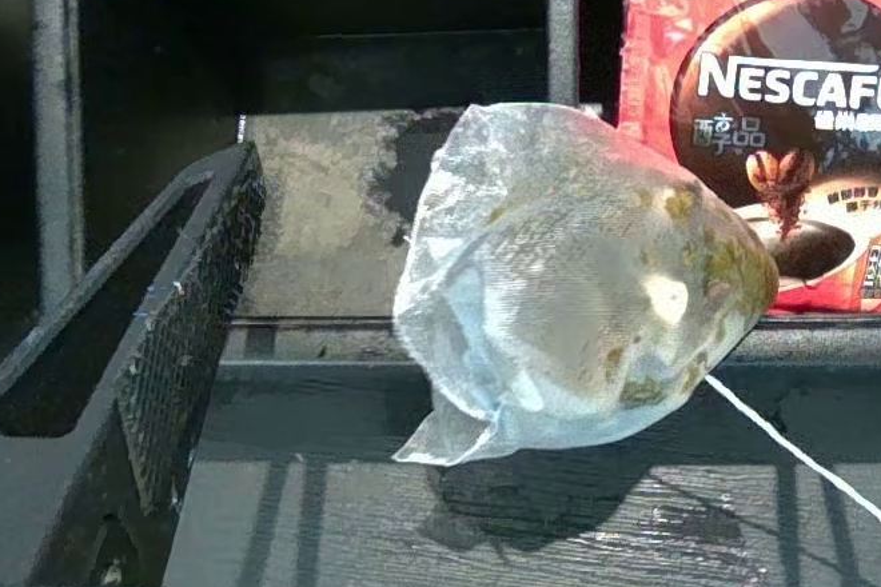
Would a ruler show the tea bag @ (586,282) as wider than 10cm?
Answer: Nope.
What's the range from the camera to the red Nescafe packet @ (812,24)? Reply in plain English.
Answer: The red Nescafe packet @ (812,24) lies at roughly 15.4cm from the camera.
Measure the red Nescafe packet @ (812,24) to the tea bag @ (586,282), straight line. Reply in plain English.
Answer: The distance separating the red Nescafe packet @ (812,24) and the tea bag @ (586,282) is roughly 7.8cm.
